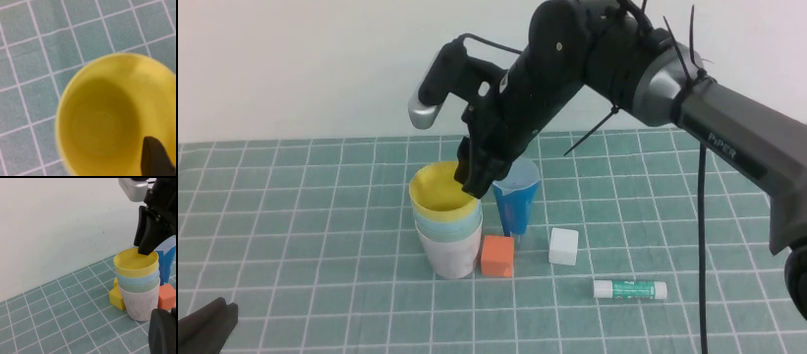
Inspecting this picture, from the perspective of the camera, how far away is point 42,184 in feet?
1.701

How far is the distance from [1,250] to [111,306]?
30.3 centimetres

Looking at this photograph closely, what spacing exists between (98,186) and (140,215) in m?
0.231

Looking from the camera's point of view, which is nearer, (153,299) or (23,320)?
(153,299)

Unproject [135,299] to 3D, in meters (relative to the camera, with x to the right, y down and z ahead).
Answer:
(0.088, 0.062, 0.420)

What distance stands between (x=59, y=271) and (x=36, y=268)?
69 mm

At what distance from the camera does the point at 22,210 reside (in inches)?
20.75

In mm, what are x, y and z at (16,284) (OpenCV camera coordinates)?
(-197, 52, 615)

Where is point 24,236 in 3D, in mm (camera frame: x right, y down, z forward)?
(-159, -75, 559)

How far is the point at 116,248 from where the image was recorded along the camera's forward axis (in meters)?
0.702

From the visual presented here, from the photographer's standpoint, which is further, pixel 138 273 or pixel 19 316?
pixel 19 316

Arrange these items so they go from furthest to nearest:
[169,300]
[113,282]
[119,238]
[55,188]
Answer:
1. [119,238]
2. [113,282]
3. [55,188]
4. [169,300]

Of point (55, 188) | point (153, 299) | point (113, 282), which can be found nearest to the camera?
point (153, 299)

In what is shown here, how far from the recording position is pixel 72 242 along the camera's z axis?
2.052 feet

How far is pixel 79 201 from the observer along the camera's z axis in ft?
1.895

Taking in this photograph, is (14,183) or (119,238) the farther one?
(119,238)

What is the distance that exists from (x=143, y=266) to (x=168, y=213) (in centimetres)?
12.2

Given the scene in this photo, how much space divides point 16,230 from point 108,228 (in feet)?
0.856

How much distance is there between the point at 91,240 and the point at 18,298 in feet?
0.865

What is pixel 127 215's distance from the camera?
661 millimetres

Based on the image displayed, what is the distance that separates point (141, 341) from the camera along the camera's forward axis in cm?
42.9

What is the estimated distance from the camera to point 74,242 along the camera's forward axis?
62.9cm

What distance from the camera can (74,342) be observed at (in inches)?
17.96
